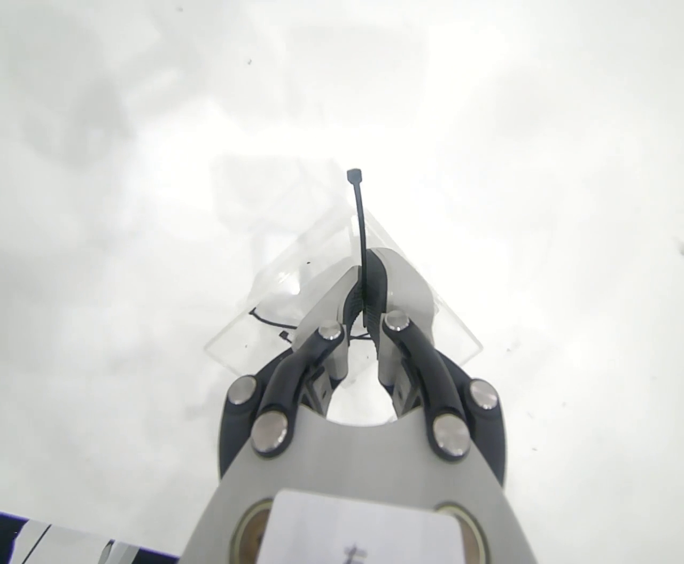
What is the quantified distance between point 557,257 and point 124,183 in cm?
25.5

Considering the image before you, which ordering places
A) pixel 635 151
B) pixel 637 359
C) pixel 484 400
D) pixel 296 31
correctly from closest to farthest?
1. pixel 484 400
2. pixel 296 31
3. pixel 635 151
4. pixel 637 359

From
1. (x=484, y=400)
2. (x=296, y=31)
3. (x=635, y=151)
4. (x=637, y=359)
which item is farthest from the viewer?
(x=637, y=359)

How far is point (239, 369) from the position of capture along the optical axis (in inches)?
6.01

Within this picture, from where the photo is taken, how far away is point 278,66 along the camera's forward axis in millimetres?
117

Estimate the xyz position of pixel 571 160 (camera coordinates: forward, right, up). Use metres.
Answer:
(0.141, 0.124, 0.061)

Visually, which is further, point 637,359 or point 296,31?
point 637,359

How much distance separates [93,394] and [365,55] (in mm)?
250

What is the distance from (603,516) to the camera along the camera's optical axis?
0.225 m

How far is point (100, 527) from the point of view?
0.168 meters

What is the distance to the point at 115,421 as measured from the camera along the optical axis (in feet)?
0.496

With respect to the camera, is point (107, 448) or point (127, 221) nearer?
point (127, 221)

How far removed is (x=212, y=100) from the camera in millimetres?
118

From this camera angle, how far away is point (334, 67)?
119mm

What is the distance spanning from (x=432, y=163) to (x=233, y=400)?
5.50 inches

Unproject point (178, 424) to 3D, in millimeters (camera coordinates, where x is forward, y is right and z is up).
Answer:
(157, -121, -105)

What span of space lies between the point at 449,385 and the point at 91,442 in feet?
0.761

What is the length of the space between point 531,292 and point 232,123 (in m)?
0.206

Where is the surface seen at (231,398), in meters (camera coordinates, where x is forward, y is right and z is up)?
(0.069, -0.038, -0.039)

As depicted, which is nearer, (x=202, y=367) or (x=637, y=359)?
(x=202, y=367)

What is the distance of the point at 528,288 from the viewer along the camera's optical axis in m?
0.159

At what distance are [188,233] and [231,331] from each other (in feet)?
0.203

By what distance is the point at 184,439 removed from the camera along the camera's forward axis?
160 mm
